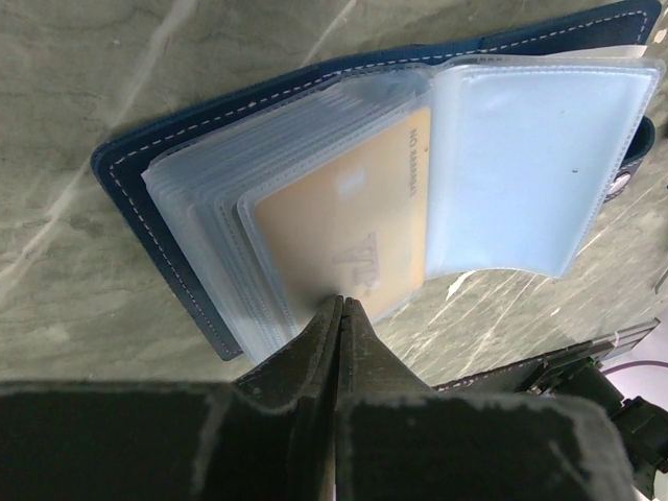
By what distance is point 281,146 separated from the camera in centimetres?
10.5

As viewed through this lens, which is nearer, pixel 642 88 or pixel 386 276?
pixel 642 88

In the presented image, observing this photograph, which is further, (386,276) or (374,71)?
(386,276)

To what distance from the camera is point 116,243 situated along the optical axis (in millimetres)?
124

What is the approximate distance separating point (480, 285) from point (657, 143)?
0.413 feet

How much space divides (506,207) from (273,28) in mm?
93

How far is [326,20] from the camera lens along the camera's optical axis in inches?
4.23

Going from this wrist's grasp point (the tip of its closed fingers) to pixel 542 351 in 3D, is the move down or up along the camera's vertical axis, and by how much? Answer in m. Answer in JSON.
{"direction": "down", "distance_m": 0.084}

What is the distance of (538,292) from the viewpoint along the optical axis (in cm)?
31.3

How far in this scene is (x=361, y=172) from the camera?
11.6 cm

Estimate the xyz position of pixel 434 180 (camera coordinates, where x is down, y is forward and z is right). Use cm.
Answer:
(-2.2, 14.0, 3.2)

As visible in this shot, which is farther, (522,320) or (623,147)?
(522,320)

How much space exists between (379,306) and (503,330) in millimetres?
203

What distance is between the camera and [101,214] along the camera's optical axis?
0.381 ft

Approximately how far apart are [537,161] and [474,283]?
127 mm

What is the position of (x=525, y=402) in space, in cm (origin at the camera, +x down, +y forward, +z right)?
(1.1, 3.2, 1.4)

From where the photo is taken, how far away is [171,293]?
147mm

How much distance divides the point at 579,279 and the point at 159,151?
0.332 m

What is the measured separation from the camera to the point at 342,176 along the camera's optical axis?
0.113 metres

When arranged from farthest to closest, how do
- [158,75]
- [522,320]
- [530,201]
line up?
1. [522,320]
2. [530,201]
3. [158,75]

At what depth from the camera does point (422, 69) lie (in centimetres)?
11.7

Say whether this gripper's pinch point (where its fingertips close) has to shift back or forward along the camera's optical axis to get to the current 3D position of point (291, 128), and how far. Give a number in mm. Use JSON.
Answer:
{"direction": "back", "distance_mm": 41}

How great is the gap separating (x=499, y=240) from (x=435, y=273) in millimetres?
30

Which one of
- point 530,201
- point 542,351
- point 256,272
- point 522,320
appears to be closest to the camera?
point 256,272

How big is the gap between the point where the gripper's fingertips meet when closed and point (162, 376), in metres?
0.079

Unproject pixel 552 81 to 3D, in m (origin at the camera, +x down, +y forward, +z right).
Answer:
(-0.045, 0.115, 0.058)

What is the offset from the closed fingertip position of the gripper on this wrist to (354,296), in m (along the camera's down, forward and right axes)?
(-0.002, 0.006, 0.004)
